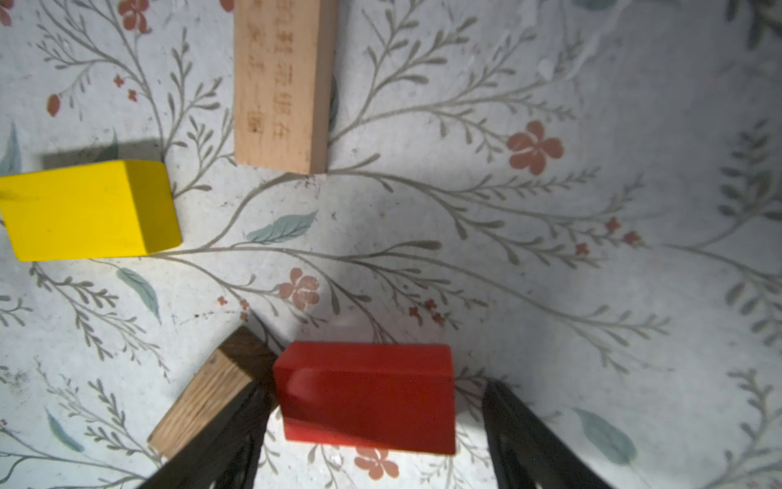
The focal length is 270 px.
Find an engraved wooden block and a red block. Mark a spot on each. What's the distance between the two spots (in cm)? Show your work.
Engraved wooden block: pixel (283, 31), depth ≈ 7.2 cm
Red block: pixel (359, 394), depth ≈ 8.8 cm
Offset across the image ≈ 9.9 cm
Depth offset = 8.8 - 7.2 = 1.6 cm
Distance = √(offset across the image² + depth offset²) = √(9.9² + 1.6²) = 10.0 cm
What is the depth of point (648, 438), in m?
0.092
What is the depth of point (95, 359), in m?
0.128
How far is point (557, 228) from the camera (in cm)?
8.4
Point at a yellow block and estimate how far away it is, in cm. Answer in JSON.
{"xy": [99, 209], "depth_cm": 9.2}
